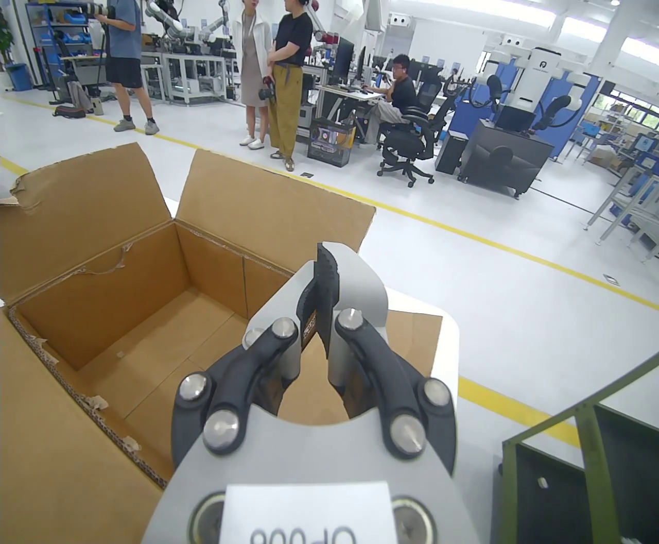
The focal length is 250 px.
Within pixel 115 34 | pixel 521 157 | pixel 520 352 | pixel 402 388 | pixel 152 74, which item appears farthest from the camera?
pixel 152 74

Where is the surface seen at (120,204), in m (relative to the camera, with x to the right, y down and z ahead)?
(-0.277, -0.081, 0.333)

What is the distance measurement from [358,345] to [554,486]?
1223mm

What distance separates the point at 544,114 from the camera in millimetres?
2803

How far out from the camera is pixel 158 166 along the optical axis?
7.520ft

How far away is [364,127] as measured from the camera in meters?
3.436

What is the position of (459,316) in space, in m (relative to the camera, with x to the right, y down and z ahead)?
(0.800, 0.306, 1.397)

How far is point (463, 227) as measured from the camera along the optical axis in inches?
87.88

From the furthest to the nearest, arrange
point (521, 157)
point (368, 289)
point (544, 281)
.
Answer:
point (521, 157) → point (544, 281) → point (368, 289)

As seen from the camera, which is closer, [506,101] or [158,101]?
[506,101]

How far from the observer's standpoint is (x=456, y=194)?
2.818 meters

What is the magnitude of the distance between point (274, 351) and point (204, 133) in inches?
149.60

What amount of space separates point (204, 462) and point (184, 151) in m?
3.220

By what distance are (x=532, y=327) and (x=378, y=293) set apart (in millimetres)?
1848

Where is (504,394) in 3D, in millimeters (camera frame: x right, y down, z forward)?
(835, 596, 1062)

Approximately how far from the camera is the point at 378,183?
8.864 feet

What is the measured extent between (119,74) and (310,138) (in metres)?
2.157

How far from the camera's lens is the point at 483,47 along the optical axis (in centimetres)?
424.7

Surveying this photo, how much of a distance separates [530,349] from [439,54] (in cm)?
581.5

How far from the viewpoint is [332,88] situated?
276.3cm

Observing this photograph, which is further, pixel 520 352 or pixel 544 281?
pixel 544 281

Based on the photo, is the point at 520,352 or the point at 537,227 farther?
the point at 537,227

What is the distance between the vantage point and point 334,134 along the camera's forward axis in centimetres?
280.0
